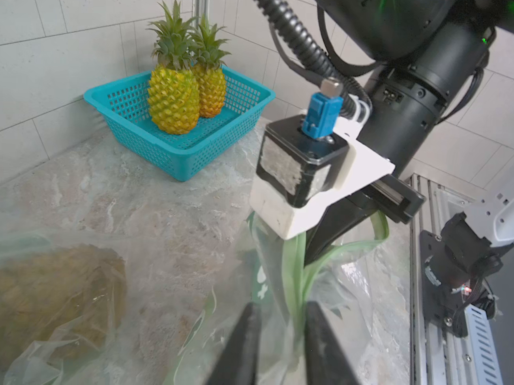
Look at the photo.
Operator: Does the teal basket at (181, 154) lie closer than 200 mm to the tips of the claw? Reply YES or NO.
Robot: NO.
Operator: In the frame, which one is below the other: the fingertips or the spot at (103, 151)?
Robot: The fingertips.
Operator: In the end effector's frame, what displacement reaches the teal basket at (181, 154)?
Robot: 171 mm left, 106 mm down, 341 mm forward.
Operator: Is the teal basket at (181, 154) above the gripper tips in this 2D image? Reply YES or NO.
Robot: YES.
